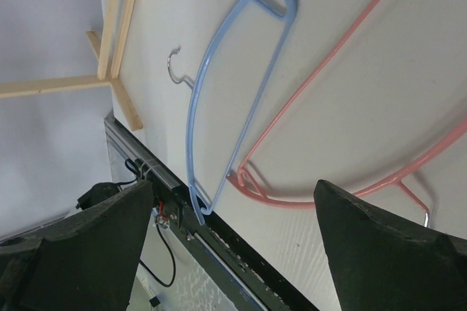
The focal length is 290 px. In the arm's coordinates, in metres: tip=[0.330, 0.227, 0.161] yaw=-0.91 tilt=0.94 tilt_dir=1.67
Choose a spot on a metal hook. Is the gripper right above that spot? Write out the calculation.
Metal hook: pixel (184, 79)
Going straight down, the gripper lands at: (371, 121)
Gap right in the image ≈ -0.290 m
Gap up in the image ≈ -0.008 m, after correcting for the viewing angle (in raw pixels, the point is above the landing spot)
Image right, in the arm's axes = (cos(yaw), sin(yaw)) = (cos(-0.91), sin(-0.91)) = (0.614, -0.790)
Image up, in the arm's axes = (-sin(yaw), cos(yaw)) = (0.790, 0.614)
Move = gap right · image right + gap up · image up = -0.290 · (0.614, -0.790) + (-0.008) · (0.790, 0.614) = (-0.184, 0.224) m
New position = tip + move = (0.330, 0.227) + (-0.184, 0.224) = (0.146, 0.451) m
Length of the move = √((-0.184)² + 0.224²) = 0.290 m
Lined up (within 0.02 m)? 0.290 ≥ 0.02, so no
